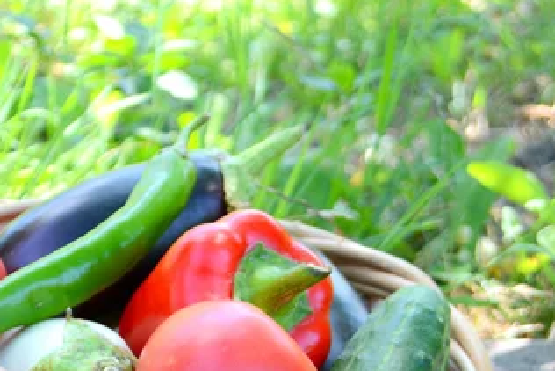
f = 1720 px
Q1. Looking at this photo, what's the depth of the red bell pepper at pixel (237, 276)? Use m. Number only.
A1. 0.723

